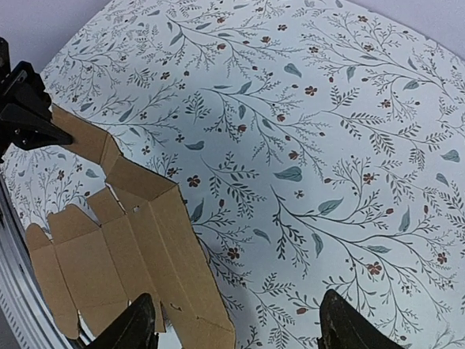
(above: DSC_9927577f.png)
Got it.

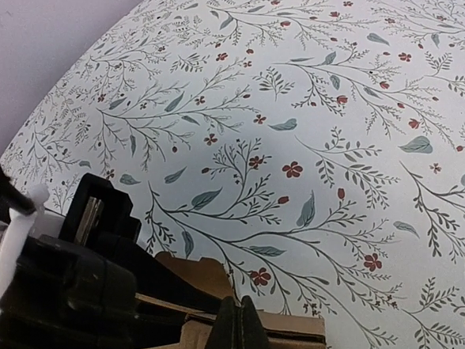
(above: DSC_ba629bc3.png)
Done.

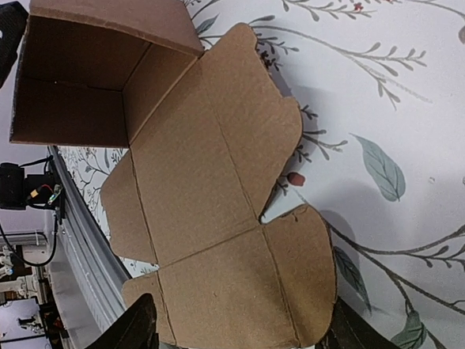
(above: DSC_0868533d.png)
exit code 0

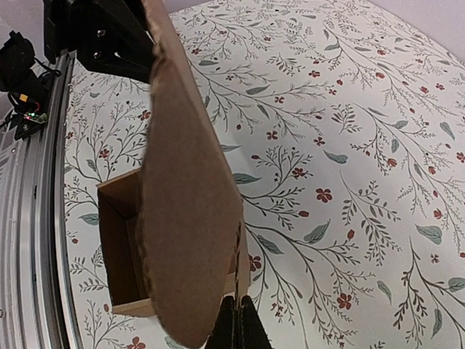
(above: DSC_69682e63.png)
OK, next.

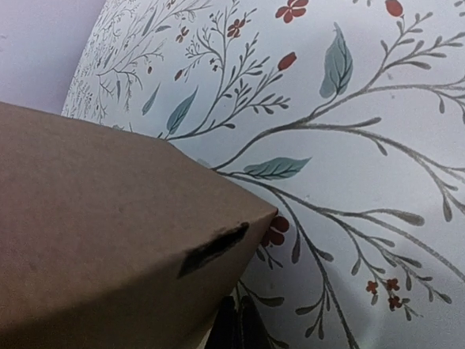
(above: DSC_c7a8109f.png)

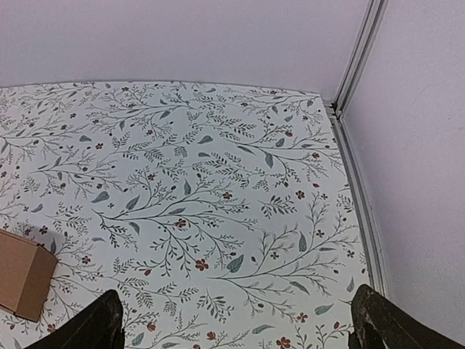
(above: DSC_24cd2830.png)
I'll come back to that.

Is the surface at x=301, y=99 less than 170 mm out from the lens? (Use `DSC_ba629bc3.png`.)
No

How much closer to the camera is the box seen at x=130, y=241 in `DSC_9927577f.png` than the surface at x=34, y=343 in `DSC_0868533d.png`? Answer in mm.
2022 mm

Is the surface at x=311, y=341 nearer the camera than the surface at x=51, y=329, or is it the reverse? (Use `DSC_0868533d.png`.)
The surface at x=311, y=341

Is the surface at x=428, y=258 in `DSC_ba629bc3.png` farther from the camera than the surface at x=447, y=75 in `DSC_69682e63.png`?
No

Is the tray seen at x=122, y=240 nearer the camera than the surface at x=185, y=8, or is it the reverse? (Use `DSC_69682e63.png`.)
The tray seen at x=122, y=240

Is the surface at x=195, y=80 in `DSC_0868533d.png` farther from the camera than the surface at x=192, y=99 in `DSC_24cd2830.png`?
No

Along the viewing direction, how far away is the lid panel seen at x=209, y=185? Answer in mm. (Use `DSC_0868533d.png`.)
138 mm

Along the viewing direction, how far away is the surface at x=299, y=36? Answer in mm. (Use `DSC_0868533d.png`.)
103 mm

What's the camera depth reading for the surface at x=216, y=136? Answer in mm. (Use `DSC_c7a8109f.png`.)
126 mm

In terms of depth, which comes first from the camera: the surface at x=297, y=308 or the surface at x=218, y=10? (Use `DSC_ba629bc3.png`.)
The surface at x=297, y=308

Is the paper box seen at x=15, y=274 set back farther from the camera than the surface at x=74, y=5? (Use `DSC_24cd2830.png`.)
No

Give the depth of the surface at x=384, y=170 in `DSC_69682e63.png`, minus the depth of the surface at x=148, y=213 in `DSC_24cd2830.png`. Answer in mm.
-157 mm

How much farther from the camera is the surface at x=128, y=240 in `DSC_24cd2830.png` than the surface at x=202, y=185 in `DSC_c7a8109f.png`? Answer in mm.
291 mm

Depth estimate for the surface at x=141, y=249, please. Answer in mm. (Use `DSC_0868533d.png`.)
187 mm

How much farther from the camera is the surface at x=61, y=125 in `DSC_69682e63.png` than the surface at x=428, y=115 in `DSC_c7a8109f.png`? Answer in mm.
315 mm

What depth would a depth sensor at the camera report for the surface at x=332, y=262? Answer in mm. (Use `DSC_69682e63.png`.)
219 mm

